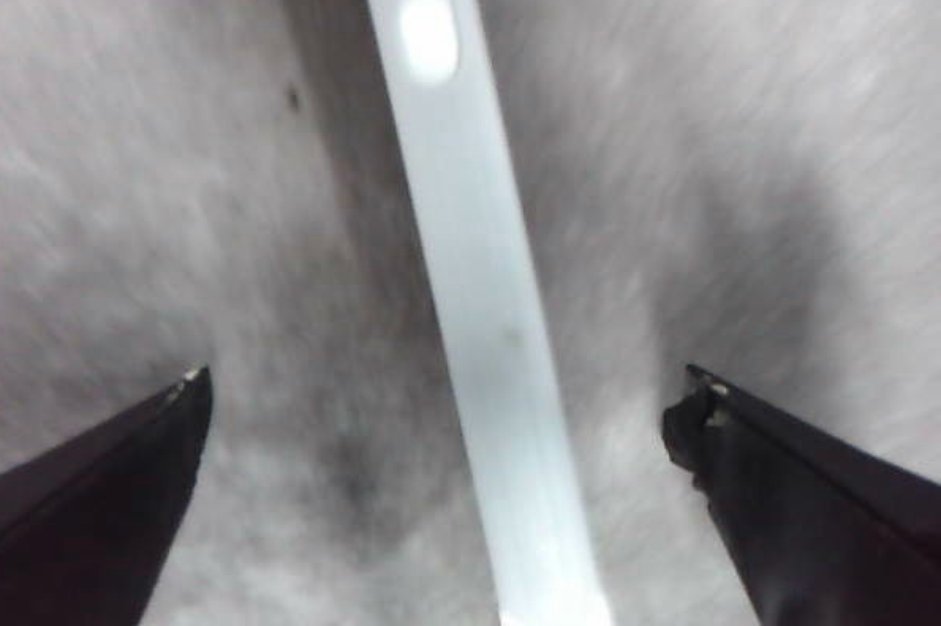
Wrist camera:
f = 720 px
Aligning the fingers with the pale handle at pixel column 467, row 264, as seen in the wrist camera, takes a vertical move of 2.4 cm up.
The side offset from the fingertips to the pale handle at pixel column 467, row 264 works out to 0.3 cm to the right.
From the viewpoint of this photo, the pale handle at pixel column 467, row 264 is 12.7 cm away.
